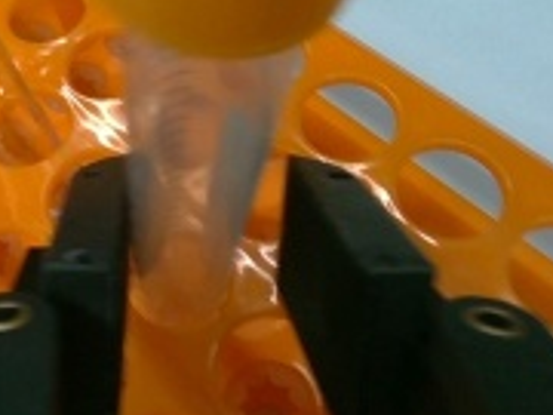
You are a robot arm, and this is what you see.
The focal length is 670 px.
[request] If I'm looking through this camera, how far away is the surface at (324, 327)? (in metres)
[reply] 0.081 metres
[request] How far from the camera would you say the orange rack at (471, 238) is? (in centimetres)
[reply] 12.2 centimetres
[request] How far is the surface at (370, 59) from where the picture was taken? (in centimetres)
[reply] 13.8 centimetres
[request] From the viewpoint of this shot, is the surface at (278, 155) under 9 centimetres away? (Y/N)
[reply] N
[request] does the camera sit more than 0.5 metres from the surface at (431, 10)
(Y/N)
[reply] N
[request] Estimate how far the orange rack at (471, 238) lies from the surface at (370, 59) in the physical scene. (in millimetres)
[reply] 40 millimetres
